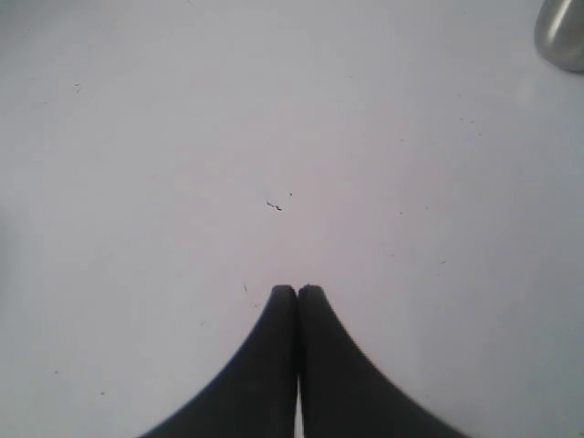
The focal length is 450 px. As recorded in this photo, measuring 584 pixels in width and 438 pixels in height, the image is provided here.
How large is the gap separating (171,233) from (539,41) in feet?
1.175

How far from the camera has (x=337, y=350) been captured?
83 mm

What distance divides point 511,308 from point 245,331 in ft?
0.545

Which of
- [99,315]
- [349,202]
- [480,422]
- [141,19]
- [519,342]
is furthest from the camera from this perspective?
[141,19]

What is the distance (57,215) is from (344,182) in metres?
0.230

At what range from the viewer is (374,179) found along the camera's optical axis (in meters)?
0.352

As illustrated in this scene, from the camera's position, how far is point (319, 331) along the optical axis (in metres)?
0.091

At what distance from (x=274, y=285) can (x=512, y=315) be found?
0.150m

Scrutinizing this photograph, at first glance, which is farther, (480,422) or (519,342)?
(519,342)

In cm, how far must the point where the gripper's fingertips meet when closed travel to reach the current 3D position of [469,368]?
18.7

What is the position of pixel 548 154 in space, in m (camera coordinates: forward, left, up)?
(0.350, -0.199, 0.034)

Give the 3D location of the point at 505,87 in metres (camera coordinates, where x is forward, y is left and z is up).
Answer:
(0.398, -0.189, 0.098)

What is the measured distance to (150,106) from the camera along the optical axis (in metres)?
0.434

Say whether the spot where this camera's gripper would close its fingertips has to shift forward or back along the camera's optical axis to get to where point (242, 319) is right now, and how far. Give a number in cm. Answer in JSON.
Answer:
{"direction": "forward", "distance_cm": 17.3}

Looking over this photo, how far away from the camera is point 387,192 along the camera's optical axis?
0.343 metres

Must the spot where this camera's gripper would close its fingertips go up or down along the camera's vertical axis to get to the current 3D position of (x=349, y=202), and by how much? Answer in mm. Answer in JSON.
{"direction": "up", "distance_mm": 29}

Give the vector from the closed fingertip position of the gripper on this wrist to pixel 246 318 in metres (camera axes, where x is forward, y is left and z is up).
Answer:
(0.174, 0.030, -0.046)

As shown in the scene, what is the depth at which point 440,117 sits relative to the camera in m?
0.385

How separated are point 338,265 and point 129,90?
0.287 metres

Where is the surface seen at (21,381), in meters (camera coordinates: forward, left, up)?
(0.284, 0.168, -0.115)

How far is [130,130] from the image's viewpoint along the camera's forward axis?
416mm

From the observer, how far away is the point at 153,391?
27.2 centimetres

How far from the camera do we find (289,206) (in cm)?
34.4

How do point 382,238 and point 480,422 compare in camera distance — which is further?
point 382,238

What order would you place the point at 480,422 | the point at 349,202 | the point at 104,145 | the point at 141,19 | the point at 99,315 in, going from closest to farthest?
the point at 480,422, the point at 99,315, the point at 349,202, the point at 104,145, the point at 141,19

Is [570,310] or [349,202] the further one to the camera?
[349,202]

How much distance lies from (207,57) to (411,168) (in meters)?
0.251
